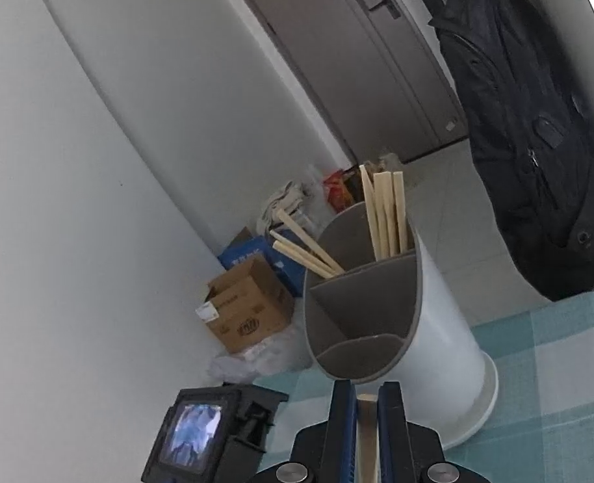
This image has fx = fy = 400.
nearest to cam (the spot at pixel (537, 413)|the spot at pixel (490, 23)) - the spot at pixel (537, 413)
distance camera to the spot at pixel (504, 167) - 41.6cm
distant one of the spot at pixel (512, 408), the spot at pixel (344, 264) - the spot at pixel (344, 264)
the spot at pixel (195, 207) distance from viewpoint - 164.8cm
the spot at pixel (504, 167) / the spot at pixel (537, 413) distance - 28.8cm
